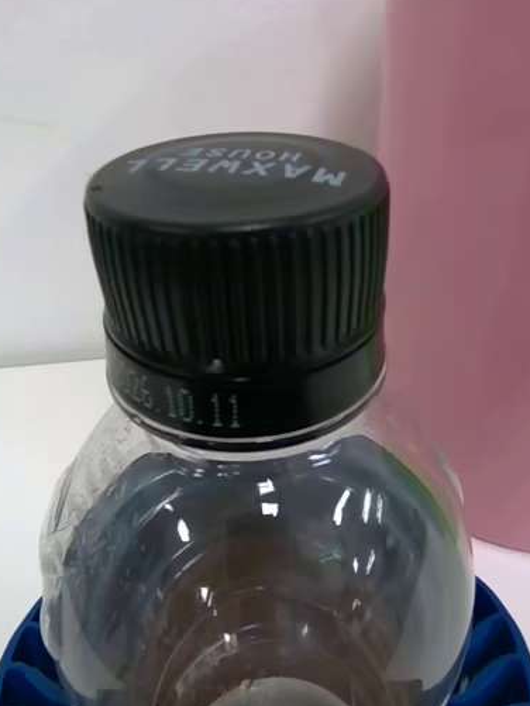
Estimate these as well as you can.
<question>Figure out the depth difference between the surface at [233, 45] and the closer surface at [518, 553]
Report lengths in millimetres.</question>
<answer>42 mm</answer>
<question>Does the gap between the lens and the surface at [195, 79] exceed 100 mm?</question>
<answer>yes</answer>
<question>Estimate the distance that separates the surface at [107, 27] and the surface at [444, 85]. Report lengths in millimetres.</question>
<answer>176 mm</answer>
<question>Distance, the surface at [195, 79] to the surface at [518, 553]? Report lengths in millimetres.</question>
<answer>256 mm</answer>
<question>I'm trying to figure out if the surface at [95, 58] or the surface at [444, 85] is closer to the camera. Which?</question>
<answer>the surface at [444, 85]</answer>
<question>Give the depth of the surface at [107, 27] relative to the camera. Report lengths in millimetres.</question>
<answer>256 mm</answer>
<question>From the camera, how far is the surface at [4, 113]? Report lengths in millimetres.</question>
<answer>275 mm</answer>
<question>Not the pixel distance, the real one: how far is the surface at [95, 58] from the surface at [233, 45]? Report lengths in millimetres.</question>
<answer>65 mm</answer>
